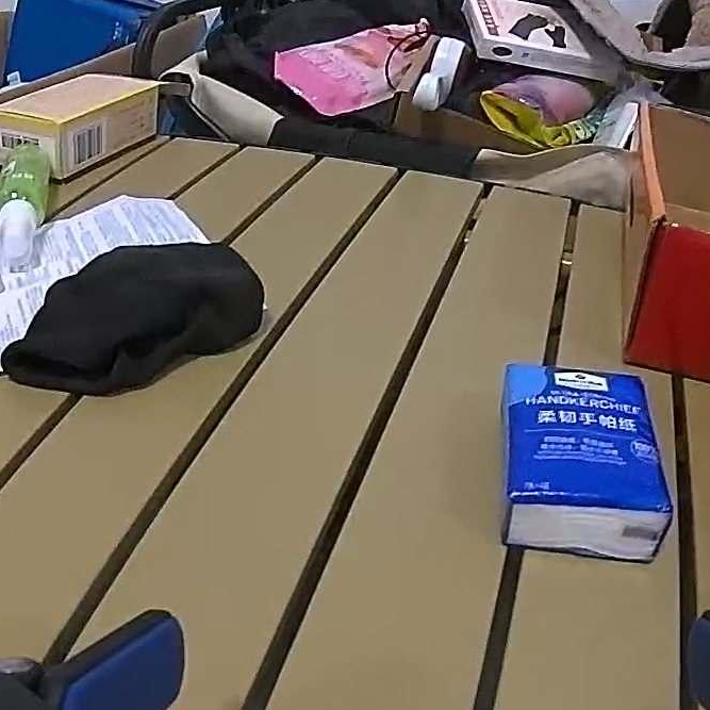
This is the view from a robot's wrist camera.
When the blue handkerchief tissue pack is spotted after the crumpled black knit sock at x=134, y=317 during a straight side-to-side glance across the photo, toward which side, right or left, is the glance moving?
right

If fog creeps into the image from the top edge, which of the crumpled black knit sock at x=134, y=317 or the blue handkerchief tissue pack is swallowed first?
the crumpled black knit sock

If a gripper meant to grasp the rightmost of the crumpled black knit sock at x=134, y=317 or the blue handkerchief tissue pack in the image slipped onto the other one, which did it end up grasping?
the crumpled black knit sock

